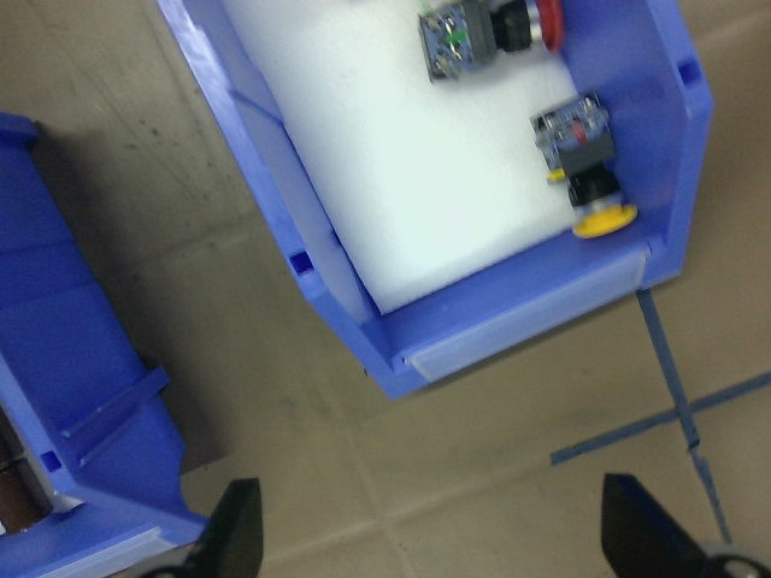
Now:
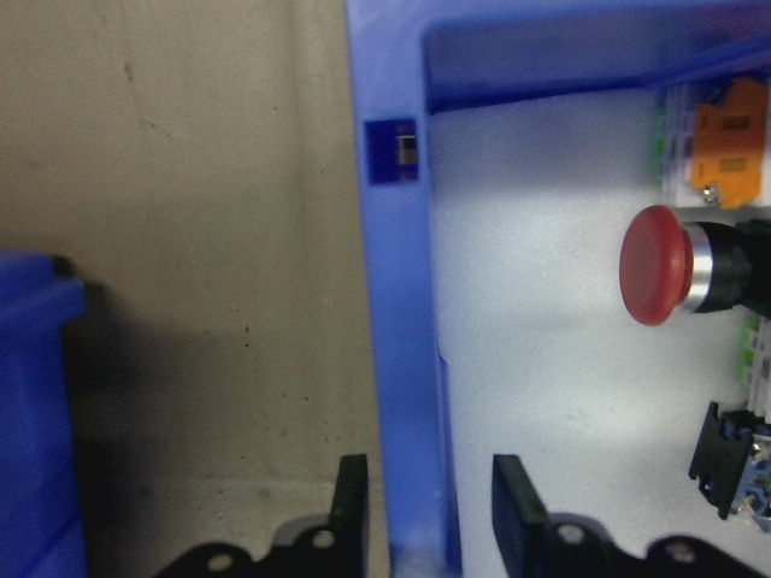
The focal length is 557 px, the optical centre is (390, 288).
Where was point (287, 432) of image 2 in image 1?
[208, 194]
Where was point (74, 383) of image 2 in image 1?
[63, 217]
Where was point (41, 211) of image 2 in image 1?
[4, 106]
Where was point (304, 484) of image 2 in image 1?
[234, 227]
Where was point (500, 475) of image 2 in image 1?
on the gripper
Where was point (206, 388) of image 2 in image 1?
[145, 183]
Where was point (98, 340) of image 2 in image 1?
[67, 179]
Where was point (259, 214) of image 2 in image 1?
[133, 51]
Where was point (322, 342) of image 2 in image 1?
[204, 120]
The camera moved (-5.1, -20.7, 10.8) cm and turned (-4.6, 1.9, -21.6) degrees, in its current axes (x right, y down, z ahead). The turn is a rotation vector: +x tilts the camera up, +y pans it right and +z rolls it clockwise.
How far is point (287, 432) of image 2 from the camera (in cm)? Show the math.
Same point in image 1: (208, 194)
Lens distortion: small
Without the rotation = (208, 194) rotated by (4.6, -1.9, 21.6) degrees = (241, 81)
Parallax in y = 81 - 432 = -351 px
Pixels from centre = 81 - 288 = -207 px
Depth = (focal length * move down - pixels from centre * move ahead) / parallax = (557 * (-20.7) - (-207) * 10.8) / (-351) = (-11529.9 - (-2235.6)) / (-351) = -9294.3 / (-351) = 26.5 cm
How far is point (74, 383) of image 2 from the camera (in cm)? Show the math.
Same point in image 1: (63, 217)
Lens distortion: small
Without the rotation = (63, 217) rotated by (4.6, -1.9, 21.6) degrees = (90, 45)
Parallax in y = 45 - 383 = -338 px
Pixels from centre = 45 - 288 = -243 px
Depth = (focal length * move down - pixels from centre * move ahead) / parallax = (557 * (-20.7) - (-243) * 10.8) / (-338) = (-11529.9 - (-2624.4)) / (-338) = -8905.5 / (-338) = 26.3 cm
